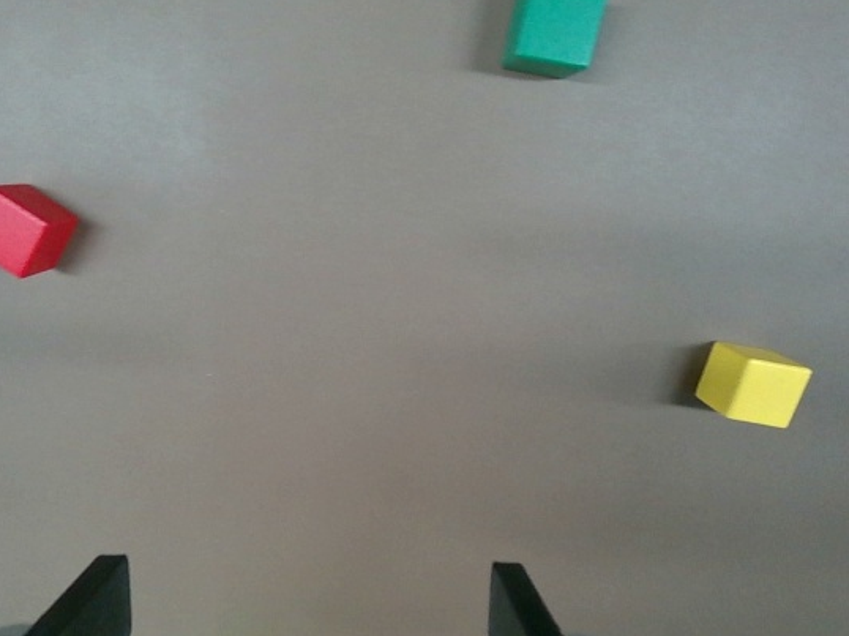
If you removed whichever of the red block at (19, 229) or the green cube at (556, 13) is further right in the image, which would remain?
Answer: the red block
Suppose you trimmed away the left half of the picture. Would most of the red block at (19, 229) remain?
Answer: no
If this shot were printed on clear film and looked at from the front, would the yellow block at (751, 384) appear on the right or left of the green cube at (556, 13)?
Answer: right
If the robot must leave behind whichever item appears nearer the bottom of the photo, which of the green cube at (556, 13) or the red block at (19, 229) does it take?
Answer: the green cube
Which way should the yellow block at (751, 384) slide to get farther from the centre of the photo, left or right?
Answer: right
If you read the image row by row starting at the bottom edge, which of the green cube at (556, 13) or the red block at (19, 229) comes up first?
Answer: the red block
